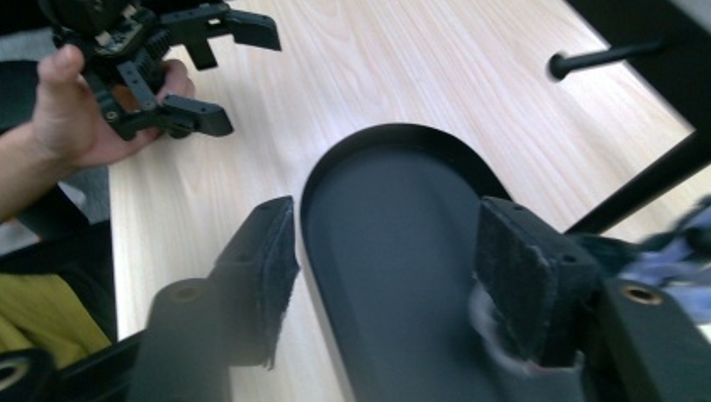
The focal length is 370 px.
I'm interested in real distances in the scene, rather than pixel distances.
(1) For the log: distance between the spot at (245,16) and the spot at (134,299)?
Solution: 219 millimeters
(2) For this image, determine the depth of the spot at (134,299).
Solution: 267 millimeters
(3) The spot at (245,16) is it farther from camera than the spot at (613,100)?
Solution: No
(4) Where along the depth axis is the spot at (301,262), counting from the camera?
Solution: 281 millimeters
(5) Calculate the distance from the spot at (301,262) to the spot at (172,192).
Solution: 126 millimeters
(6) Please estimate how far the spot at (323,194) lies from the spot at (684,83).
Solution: 229 millimeters
